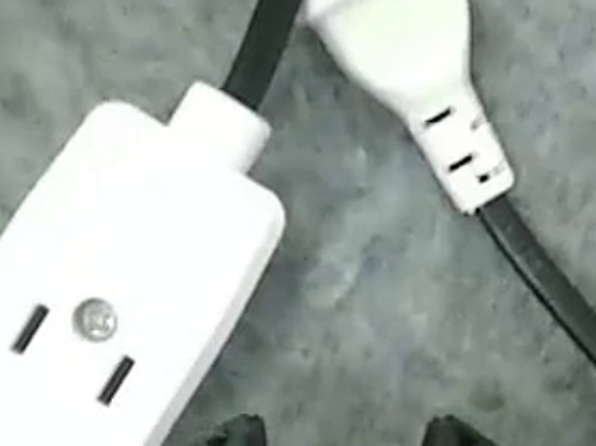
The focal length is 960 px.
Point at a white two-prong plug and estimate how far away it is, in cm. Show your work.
Pixel: (391, 13)
Endpoints: (324, 43), (468, 10)
Apparent size = sqrt((468 - 324)**2 + (43 - 10)**2) = 148 px
Real size ~ 2.0 cm
Depth = focal length * real size / apparent size = 960 * 2.0 / 148 = 13.0 cm
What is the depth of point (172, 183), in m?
0.119
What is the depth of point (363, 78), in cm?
13.1
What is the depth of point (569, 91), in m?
0.144
